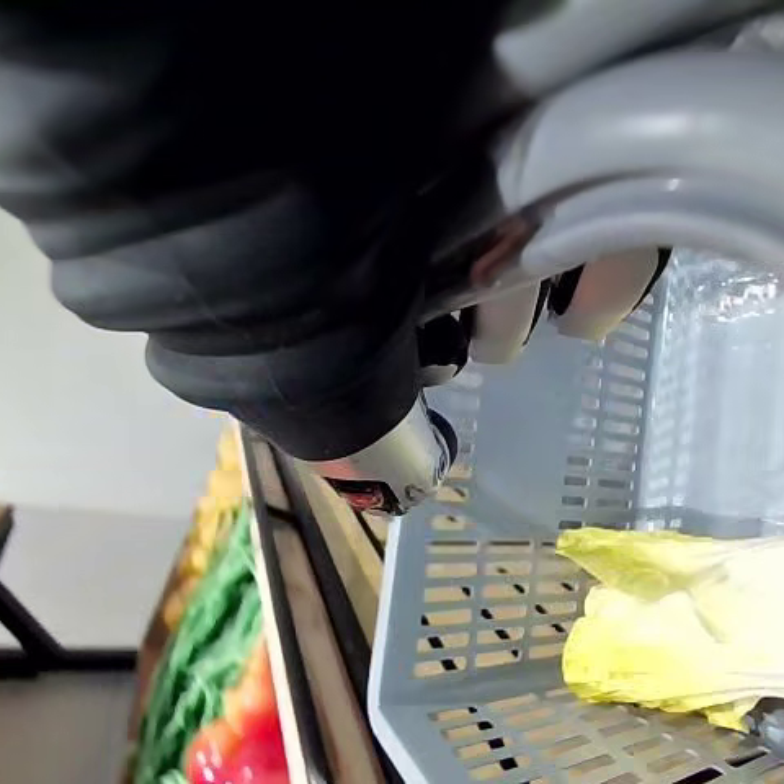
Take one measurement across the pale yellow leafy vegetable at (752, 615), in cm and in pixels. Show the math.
True span ≈ 8.4 cm
Edge pixels: (750, 708), (754, 540)
Apparent span = sqrt((754 - 750)^2 + (708 - 540)^2) = 168 px
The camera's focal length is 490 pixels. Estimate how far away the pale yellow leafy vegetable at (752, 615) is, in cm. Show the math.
Distance from the camera = focal length * true span / apparent span = 490 * 8.4 / 168 = 24.5 cm
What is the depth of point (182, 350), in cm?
7.2
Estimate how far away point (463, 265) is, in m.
0.078
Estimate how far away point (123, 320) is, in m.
0.067
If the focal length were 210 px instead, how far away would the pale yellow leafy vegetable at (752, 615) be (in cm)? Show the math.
Distance from the camera = focal length * true span / apparent span = 210 * 8.4 / 168 = 10.5 cm
